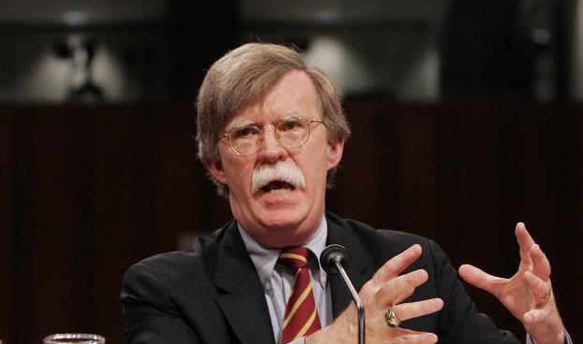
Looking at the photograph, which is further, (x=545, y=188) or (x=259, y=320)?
(x=545, y=188)

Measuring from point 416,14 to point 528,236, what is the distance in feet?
22.2

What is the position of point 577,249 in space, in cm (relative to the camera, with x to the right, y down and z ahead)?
(143, 39, 944)

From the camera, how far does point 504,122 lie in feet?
31.6

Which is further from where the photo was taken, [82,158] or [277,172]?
[82,158]

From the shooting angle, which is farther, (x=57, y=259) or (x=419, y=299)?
(x=57, y=259)

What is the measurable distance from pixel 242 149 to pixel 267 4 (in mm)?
6001

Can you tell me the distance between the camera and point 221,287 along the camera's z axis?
12.4ft

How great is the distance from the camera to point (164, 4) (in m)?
9.87

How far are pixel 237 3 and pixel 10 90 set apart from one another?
1269mm

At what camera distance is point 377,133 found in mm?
9676

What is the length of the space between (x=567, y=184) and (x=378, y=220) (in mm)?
971

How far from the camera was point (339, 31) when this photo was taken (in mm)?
9734

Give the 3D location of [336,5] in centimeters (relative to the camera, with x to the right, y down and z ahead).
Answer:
(23, -87, 977)

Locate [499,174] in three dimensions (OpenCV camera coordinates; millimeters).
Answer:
(1057, 14, 9585)

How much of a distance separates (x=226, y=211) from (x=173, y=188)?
0.31 meters

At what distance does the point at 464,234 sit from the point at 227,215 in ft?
3.95

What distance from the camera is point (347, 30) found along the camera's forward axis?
974cm

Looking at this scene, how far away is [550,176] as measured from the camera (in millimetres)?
9554

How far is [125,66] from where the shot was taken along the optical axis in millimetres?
9831

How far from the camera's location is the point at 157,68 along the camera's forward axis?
32.2ft
